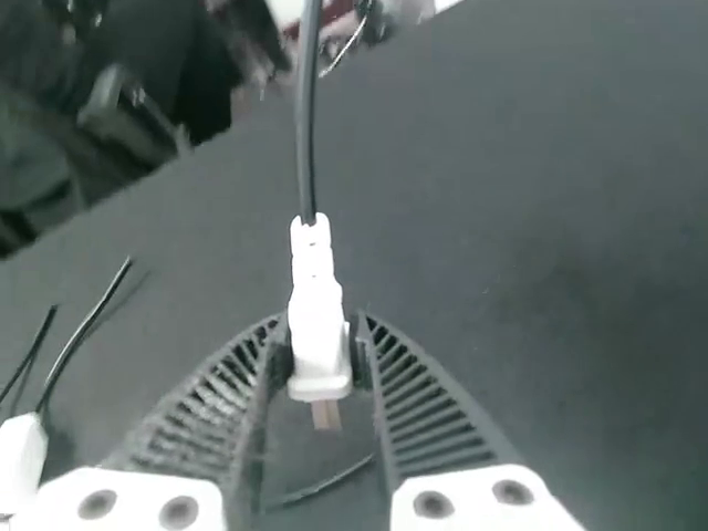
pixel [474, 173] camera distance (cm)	31.9
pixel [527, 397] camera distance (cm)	24.6
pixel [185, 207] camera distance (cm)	40.0
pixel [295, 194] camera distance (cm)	36.4
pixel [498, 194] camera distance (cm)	30.5
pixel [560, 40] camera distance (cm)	34.7
